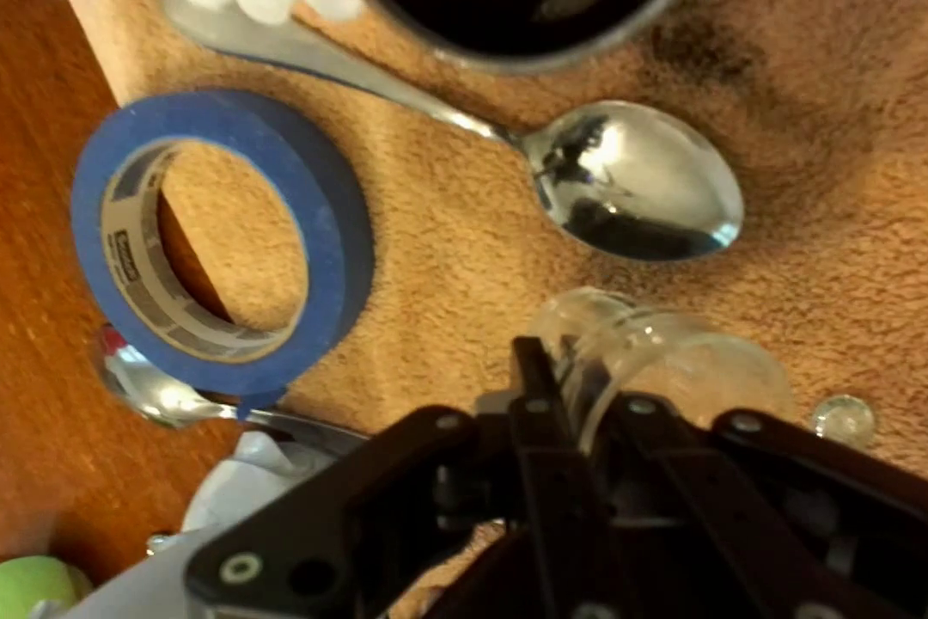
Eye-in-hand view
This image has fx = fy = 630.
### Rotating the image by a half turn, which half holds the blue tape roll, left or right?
right

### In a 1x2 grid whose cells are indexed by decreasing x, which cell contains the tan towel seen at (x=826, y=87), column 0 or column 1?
column 0

